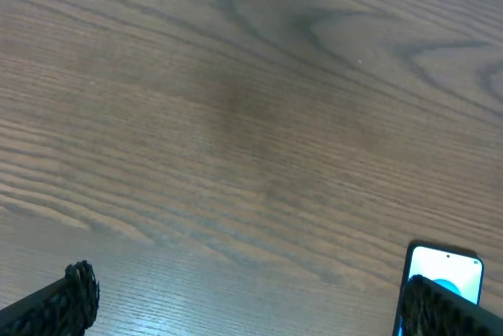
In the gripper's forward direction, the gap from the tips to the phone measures 18 cm.
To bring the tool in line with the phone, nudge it right.
